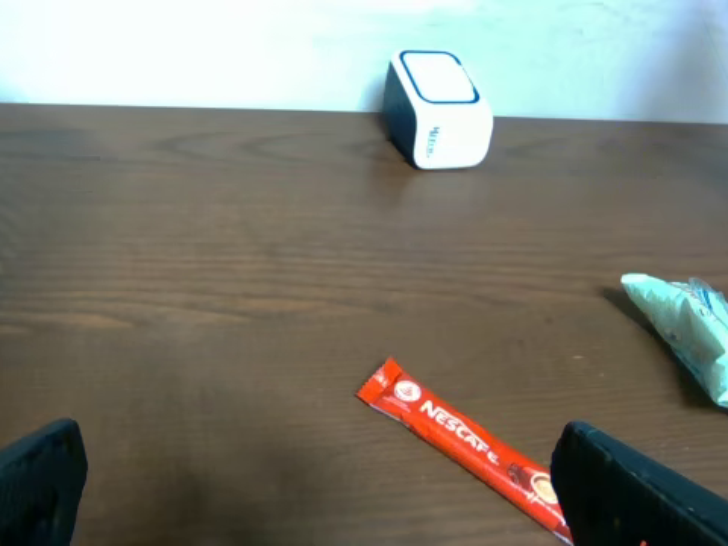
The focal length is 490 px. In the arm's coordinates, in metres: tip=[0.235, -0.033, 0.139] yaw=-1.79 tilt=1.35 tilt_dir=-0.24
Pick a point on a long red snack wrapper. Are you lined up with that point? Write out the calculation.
Long red snack wrapper: at (395, 395)
Where the gripper would land, going straight down: below the picture
Gap right in the picture ≈ 0.060 m
Gap up in the picture ≈ 0.122 m
Picture right, in the arm's axes = (cos(yaw), sin(yaw)) = (cos(-1.79), sin(-1.79)) = (-0.217, -0.976)
Picture up, in the arm's axes = (-sin(yaw), cos(yaw)) = (0.976, -0.217)
Move = gap right × picture right + gap up × picture up = 0.060 × (-0.217, -0.976) + 0.122 × (0.976, -0.217) = (0.106, -0.085) m
Target = tip + move = (0.235, -0.033) + (0.106, -0.085) = (0.341, -0.118) m
Distance to move = √(0.106² + (-0.085)²) = 0.136 m
Lined up (within 0.02 m)? 0.136 ≥ 0.02, so no
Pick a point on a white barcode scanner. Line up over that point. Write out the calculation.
White barcode scanner: at (439, 116)
Where the gripper would land, going straight down: below the picture
Gap right in the picture ≈ 0.129 m
Gap up in the picture ≈ 0.421 m
Picture right, in the arm's axes = (cos(yaw), sin(yaw)) = (cos(-1.79), sin(-1.79)) = (-0.217, -0.976)
Picture up, in the arm's axes = (-sin(yaw), cos(yaw)) = (0.976, -0.217)
Move = gap right × picture right + gap up × picture up = 0.129 × (-0.217, -0.976) + 0.421 × (0.976, -0.217) = (0.383, -0.217) m
Target = tip + move = (0.235, -0.033) + (0.383, -0.217) = (0.618, -0.250) m
Distance to move = √(0.383² + (-0.217)²) = 0.440 m
Already lined up (within 0.02 m)? 0.440 ≥ 0.02, so no
